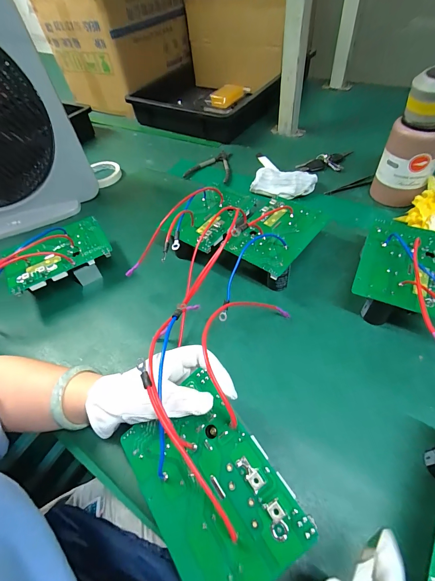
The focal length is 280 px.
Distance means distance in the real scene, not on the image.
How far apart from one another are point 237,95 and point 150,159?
394mm

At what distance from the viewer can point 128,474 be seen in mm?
308

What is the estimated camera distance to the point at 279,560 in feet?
0.692

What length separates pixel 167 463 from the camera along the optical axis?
263 mm

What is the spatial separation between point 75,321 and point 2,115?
14.07 inches

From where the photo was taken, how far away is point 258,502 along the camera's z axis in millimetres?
228

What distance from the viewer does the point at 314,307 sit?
420 millimetres

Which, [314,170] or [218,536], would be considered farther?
[314,170]

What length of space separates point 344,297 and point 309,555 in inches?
11.92

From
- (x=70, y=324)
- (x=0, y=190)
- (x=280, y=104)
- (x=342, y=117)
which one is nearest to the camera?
(x=70, y=324)

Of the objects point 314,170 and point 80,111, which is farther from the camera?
point 80,111

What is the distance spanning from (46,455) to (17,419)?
458 millimetres

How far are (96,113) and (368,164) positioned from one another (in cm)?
84.7

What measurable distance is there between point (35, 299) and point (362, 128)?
815mm

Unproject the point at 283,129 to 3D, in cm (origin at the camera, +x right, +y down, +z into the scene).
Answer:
(17.2, -42.0, 74.5)

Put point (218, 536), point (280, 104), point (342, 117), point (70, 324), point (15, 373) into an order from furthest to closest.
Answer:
1. point (342, 117)
2. point (280, 104)
3. point (70, 324)
4. point (15, 373)
5. point (218, 536)

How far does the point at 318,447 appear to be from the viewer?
12.37 inches

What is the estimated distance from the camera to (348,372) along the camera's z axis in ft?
1.206

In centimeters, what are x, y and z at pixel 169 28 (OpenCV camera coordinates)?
(-14.0, -75.8, 82.3)

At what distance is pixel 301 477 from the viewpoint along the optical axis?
293mm

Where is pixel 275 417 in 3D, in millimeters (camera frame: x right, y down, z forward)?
(69, 151, 339)

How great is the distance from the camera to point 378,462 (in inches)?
11.75

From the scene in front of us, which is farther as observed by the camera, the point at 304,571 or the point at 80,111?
the point at 80,111
